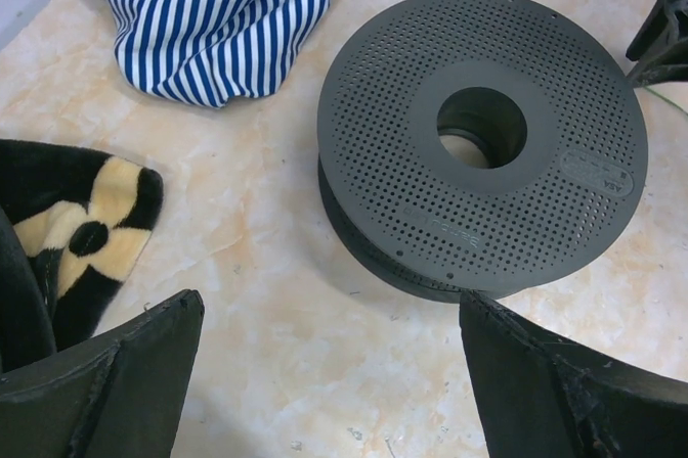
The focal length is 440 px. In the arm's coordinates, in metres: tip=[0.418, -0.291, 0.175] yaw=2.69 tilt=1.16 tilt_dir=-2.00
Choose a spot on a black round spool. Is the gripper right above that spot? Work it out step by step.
Black round spool: at (480, 71)
Spot straight below the gripper: (342, 341)
Error right in the image ≈ 0.090 m
Error up in the image ≈ 0.159 m
Image right, in the arm's axes = (cos(yaw), sin(yaw)) = (cos(2.69), sin(2.69)) = (-0.900, 0.436)
Image up, in the arm's axes = (-sin(yaw), cos(yaw)) = (-0.436, -0.900)
Move = error right × image right + error up × image up = 0.090 × (-0.900, 0.436) + 0.159 × (-0.436, -0.900) = (-0.150, -0.104) m
Target = tip + move = (0.418, -0.291) + (-0.150, -0.104) = (0.268, -0.395) m
Length of the move = √((-0.150)² + (-0.104)²) = 0.183 m
Lined up (within 0.02 m)? 0.183 ≥ 0.02, so no
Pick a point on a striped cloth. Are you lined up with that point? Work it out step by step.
Striped cloth: at (206, 51)
Spot straight below the gripper: (342, 341)
Error right in the image ≈ -0.095 m
Error up in the image ≈ 0.200 m
Image right, in the arm's axes = (cos(yaw), sin(yaw)) = (cos(2.69), sin(2.69)) = (-0.900, 0.436)
Image up, in the arm's axes = (-sin(yaw), cos(yaw)) = (-0.436, -0.900)
Move = error right × image right + error up × image up = -0.095 × (-0.900, 0.436) + 0.200 × (-0.436, -0.900) = (-0.002, -0.221) m
Target = tip + move = (0.418, -0.291) + (-0.002, -0.221) = (0.416, -0.512) m
Length of the move = √((-0.002)² + (-0.221)²) = 0.221 m
Lined up (within 0.02 m)? 0.221 ≥ 0.02, so no
